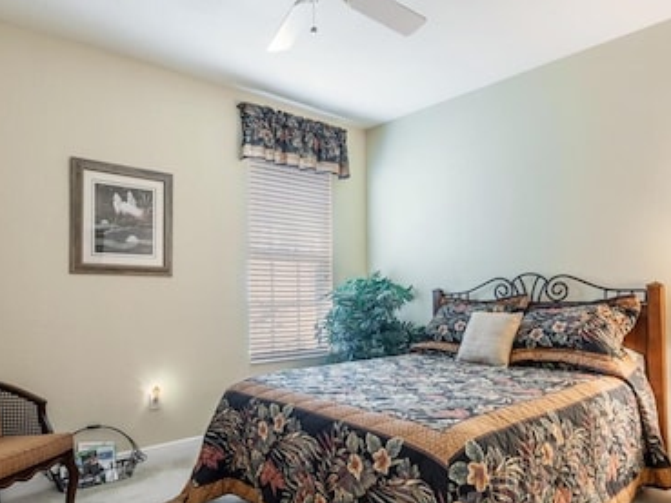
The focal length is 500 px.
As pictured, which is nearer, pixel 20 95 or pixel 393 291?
pixel 20 95

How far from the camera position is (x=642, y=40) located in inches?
133

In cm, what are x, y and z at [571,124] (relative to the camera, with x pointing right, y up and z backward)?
(167, 90, -369)

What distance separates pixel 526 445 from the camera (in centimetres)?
194

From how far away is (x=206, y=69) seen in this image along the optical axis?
3.73 meters

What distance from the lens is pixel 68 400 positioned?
10.2 ft

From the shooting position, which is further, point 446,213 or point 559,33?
point 446,213

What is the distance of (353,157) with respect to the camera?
201 inches

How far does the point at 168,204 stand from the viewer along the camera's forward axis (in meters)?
3.66

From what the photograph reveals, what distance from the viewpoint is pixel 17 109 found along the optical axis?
3.02 m

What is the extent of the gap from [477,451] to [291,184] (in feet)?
10.5

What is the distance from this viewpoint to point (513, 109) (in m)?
4.01

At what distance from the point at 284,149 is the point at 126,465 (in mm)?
2762

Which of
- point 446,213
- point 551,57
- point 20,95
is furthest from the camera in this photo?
point 446,213

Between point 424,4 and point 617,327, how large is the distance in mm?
2215

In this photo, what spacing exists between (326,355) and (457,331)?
1.49 m

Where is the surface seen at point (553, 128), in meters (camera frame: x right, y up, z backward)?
(1.58, 0.89, -3.77)

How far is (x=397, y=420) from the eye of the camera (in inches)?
79.8

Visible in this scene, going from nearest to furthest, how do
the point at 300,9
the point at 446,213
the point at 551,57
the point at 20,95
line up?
the point at 300,9
the point at 20,95
the point at 551,57
the point at 446,213

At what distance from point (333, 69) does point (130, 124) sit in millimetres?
1534

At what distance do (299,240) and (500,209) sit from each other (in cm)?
174

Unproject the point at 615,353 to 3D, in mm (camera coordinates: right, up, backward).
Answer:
(1612, -595, -2967)

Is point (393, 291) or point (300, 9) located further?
point (393, 291)
